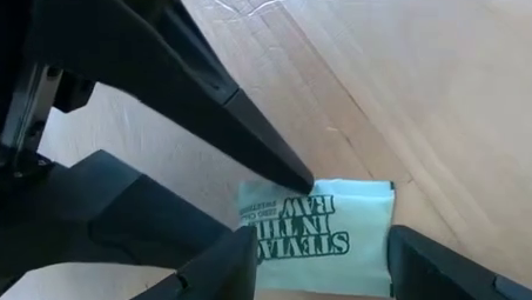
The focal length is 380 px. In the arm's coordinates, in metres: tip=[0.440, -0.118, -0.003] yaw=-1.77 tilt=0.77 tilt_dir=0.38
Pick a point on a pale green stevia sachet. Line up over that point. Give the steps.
Pale green stevia sachet: pixel (316, 237)
Spot straight below the gripper: (326, 244)
Gap right in the image ~ -0.001 m
Gap up in the image ~ 0.002 m
Image right, in the arm's axes = (cos(yaw), sin(yaw)) = (cos(-1.77), sin(-1.77)) = (-0.198, -0.980)
Image up, in the arm's axes = (-sin(yaw), cos(yaw)) = (0.980, -0.198)
Move = gap right * image right + gap up * image up = -0.001 * (-0.198, -0.980) + 0.002 * (0.980, -0.198) = (0.002, 0.001) m
New position = tip + move = (0.440, -0.118) + (0.002, 0.001) = (0.442, -0.117) m
Distance to move = sqrt(0.002**2 + 0.001**2) = 0.002 m
Already lined up (within 0.02 m)? 0.002 < 0.02, so yes
